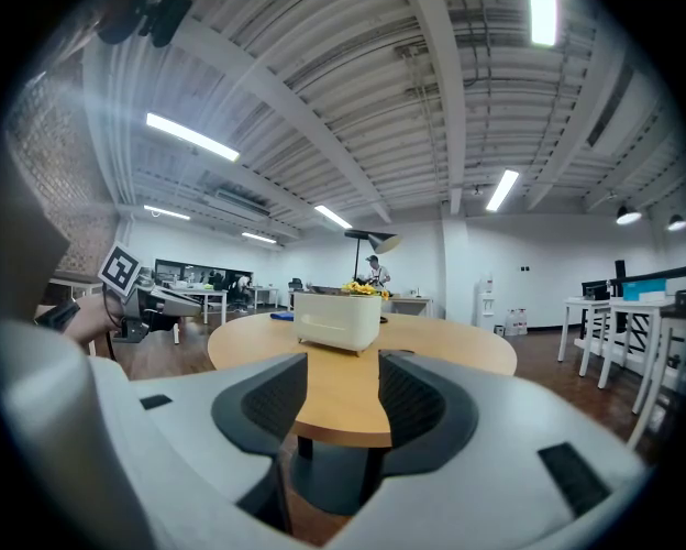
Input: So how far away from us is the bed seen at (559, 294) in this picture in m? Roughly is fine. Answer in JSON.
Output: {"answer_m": null}
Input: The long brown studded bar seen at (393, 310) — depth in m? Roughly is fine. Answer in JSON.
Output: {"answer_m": null}
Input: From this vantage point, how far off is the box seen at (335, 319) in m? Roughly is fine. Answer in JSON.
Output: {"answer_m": 0.4}
